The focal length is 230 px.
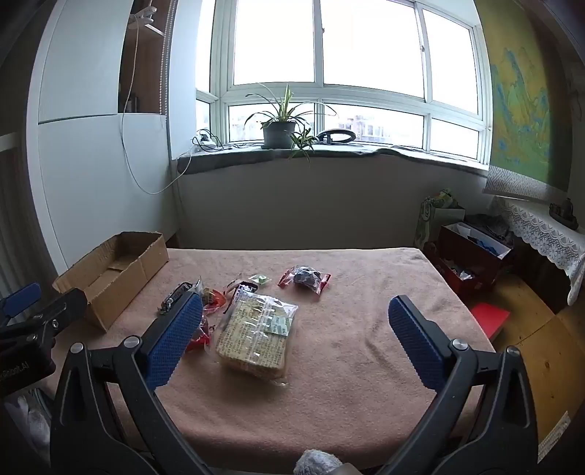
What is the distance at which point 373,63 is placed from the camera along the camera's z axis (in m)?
1.27

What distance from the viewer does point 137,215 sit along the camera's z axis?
0.64m

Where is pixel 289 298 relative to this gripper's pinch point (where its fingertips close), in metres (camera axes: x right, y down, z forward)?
(-0.009, 0.076, 0.235)

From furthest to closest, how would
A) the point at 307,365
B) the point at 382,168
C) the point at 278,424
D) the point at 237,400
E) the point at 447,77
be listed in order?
the point at 447,77
the point at 382,168
the point at 307,365
the point at 237,400
the point at 278,424

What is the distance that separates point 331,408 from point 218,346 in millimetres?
145

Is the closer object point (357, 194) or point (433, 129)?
point (357, 194)

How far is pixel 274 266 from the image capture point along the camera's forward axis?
0.45m

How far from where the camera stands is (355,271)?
1.399 feet

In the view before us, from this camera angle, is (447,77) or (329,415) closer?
(329,415)

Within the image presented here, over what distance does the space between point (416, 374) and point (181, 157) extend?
3.277 feet

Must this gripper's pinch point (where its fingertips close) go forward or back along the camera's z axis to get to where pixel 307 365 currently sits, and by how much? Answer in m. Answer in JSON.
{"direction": "forward", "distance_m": 0.112}

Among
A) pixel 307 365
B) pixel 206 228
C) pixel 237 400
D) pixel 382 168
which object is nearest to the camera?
pixel 237 400

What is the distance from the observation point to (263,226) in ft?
3.08

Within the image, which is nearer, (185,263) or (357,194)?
(185,263)

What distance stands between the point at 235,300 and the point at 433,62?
6.967 feet

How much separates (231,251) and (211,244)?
20.74 inches

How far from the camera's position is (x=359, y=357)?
24.3 cm

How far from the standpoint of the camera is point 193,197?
0.89 meters

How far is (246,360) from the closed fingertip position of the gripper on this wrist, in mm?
143

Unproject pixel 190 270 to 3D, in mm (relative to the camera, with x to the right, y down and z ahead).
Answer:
(-216, 82, 430)

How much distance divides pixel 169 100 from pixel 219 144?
48.0 centimetres

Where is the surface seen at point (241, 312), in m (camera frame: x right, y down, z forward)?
(-0.068, 0.105, 0.272)

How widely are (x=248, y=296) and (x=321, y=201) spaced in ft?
2.17

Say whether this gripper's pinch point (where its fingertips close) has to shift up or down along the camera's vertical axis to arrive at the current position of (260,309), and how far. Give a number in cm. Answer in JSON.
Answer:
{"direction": "down", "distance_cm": 6.6}

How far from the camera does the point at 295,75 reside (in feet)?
4.36

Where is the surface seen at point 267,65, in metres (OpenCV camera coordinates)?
(-0.194, -1.190, 1.289)

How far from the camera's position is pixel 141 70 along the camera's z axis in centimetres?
61.0
